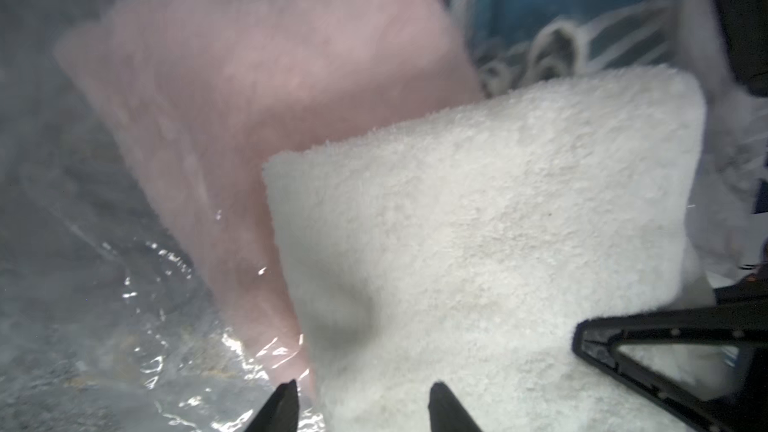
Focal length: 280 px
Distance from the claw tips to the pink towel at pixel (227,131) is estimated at 11 cm.
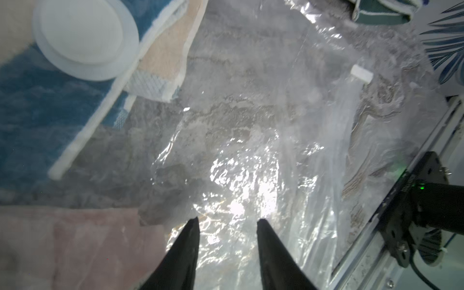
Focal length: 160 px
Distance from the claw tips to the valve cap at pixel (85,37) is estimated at 14 cm.
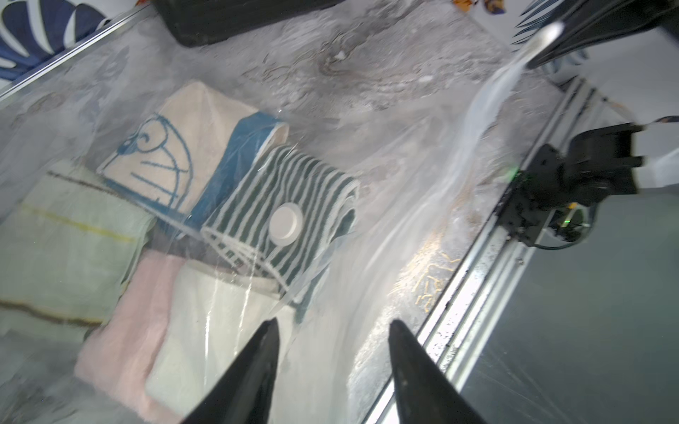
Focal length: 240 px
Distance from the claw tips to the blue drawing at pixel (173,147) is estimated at 40 cm.
